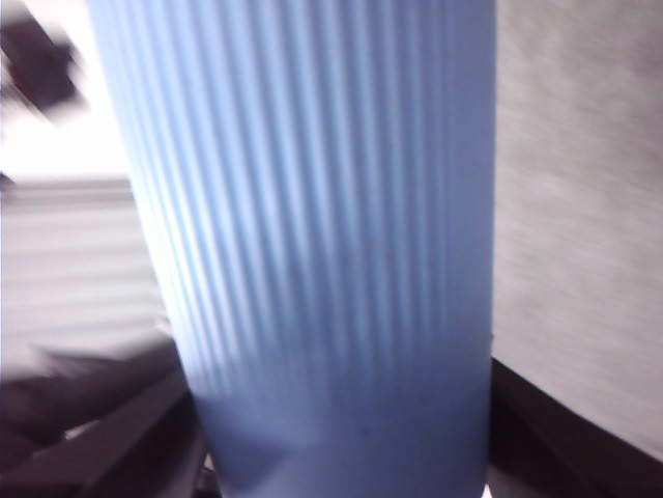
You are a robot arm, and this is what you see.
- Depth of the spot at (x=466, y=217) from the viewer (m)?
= 0.073
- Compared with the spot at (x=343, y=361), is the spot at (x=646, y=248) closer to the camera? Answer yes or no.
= no
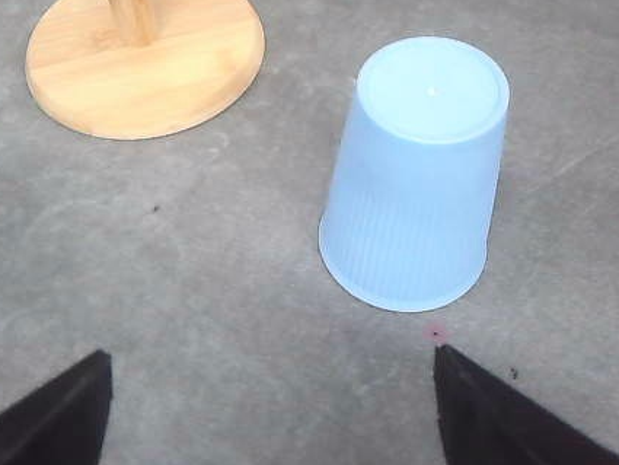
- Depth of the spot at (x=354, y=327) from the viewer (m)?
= 0.314
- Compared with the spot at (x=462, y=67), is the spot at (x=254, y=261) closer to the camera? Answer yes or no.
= no
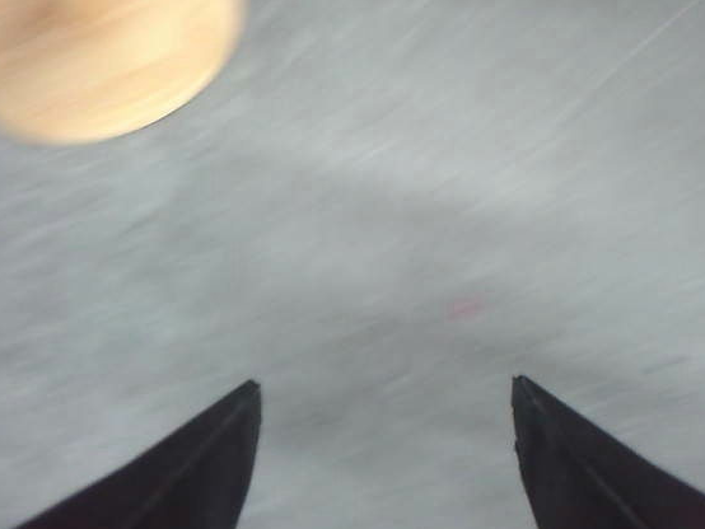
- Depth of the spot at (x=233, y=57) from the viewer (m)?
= 0.314
